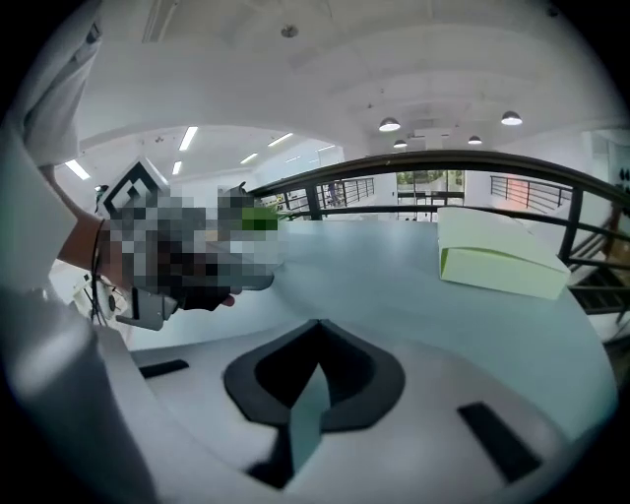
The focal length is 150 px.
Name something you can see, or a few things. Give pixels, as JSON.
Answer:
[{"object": "box", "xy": [501, 258]}]

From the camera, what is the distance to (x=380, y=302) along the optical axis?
204 mm

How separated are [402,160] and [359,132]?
631.3 cm

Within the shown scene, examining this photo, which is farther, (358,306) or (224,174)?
(224,174)

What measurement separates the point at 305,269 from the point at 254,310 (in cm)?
14.4

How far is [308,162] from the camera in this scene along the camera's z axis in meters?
5.316

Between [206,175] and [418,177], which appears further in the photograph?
[418,177]

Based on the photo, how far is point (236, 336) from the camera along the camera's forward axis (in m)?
0.182

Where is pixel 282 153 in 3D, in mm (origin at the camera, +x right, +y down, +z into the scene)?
(-1564, -3957, 5451)

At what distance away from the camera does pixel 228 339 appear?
0.579ft

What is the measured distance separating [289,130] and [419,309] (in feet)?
11.620

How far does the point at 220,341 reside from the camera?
173 millimetres

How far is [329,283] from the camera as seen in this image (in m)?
0.274

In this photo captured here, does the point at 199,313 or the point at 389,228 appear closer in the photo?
the point at 199,313

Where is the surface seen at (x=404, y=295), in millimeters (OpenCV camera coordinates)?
(131, 74, 205)

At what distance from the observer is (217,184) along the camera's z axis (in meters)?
5.425

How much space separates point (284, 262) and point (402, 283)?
282 mm

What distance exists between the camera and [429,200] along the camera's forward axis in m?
6.159
